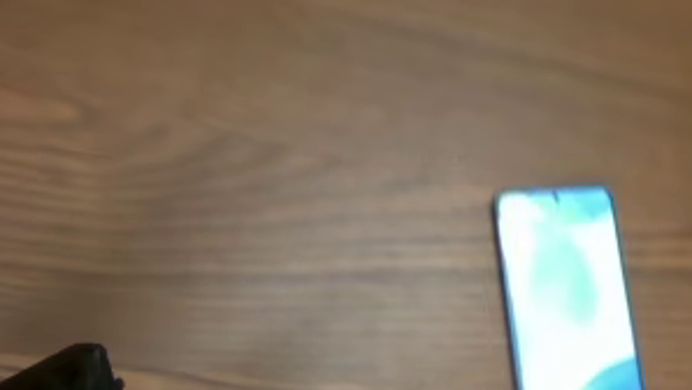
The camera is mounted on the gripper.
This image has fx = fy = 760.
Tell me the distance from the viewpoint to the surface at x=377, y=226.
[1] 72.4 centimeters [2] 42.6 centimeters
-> [2]
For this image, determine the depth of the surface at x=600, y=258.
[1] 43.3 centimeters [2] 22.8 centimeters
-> [1]
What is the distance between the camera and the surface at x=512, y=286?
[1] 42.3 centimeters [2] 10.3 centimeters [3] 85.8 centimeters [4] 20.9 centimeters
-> [1]
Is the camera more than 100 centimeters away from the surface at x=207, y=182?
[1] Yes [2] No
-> [2]
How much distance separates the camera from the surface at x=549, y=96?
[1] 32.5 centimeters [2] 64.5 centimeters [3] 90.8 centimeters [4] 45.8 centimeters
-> [4]
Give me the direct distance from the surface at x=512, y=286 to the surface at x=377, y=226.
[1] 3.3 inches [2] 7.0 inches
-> [1]
